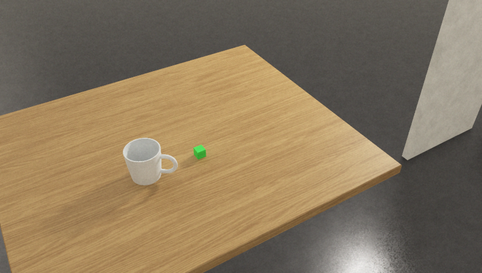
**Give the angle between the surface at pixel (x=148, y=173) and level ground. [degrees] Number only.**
84

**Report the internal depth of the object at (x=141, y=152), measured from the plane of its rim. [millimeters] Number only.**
82

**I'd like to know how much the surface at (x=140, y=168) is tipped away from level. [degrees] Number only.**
86

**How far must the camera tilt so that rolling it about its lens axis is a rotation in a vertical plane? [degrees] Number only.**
39

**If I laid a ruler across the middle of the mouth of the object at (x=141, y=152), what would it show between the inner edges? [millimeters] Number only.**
83

